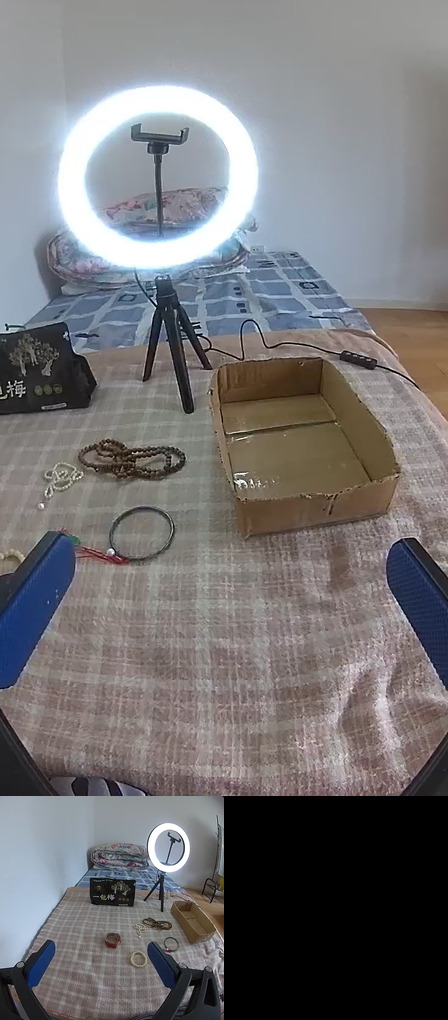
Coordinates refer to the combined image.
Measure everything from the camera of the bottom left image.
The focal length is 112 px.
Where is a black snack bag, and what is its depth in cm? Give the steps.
Position in the image: (112, 894)
Edges: (89, 890), (135, 893)
Apparent size = sqrt((135 - 89)^2 + (893 - 890)^2) = 46 px
Physical size: about 23.7 cm
Distance from the camera = focal length * physical size / apparent size = 112 * 23.7 / 46 = 57.7 cm
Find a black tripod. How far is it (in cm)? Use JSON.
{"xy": [161, 886], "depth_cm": 52.7}
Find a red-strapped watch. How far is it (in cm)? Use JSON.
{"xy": [113, 940], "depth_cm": 40.2}
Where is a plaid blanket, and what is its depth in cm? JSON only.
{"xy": [81, 926], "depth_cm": 46.3}
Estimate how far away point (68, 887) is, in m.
0.77
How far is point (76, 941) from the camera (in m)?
0.40
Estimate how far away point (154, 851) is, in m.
0.41
